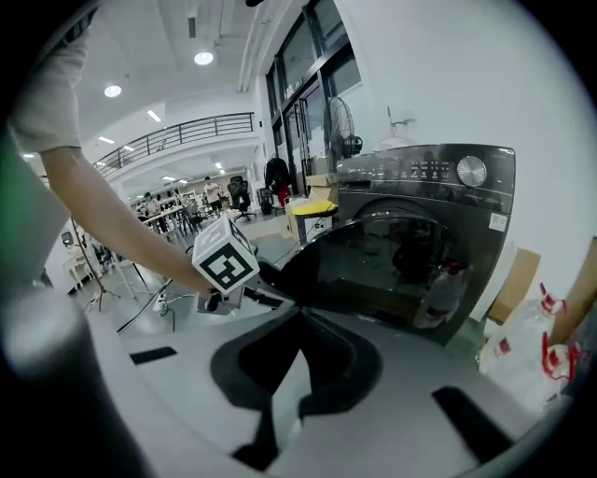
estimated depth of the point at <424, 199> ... 28.1 cm.
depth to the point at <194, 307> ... 96.2 cm.
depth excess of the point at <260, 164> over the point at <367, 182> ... 435.7 cm.
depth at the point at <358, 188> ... 48.5 cm.
